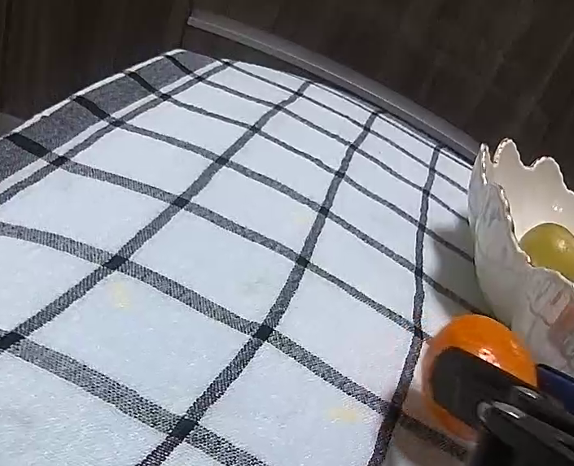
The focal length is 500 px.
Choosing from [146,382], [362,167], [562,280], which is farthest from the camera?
[362,167]

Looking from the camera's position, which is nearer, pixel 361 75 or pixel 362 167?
pixel 362 167

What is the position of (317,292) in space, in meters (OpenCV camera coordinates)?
(0.013, 0.025, 0.215)

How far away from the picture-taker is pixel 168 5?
0.774 m

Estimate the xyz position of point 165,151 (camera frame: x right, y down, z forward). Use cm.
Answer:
(-6.1, -4.4, 25.4)

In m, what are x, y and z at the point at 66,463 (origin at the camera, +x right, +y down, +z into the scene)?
(-0.058, 0.060, 0.114)

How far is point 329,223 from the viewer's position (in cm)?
26.5

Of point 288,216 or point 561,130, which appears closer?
point 288,216

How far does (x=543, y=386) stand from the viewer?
15.6cm

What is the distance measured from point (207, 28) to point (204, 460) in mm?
775

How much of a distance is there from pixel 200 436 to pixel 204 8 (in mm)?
775

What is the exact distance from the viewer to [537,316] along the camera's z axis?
7.71 inches

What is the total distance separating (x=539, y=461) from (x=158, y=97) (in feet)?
0.947

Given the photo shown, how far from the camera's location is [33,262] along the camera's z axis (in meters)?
0.165

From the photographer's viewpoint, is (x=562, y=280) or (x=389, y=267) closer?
(x=562, y=280)

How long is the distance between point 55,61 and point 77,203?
820 mm

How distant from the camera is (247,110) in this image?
1.100 ft

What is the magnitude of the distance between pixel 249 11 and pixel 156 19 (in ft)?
0.524

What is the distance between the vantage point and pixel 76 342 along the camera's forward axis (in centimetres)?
14.6

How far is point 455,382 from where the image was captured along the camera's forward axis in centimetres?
14.3

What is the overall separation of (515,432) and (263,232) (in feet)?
0.550

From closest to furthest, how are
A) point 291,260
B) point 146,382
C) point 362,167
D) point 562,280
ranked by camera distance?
point 146,382, point 562,280, point 291,260, point 362,167

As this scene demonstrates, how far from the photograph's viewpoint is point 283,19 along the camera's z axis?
29.74 inches
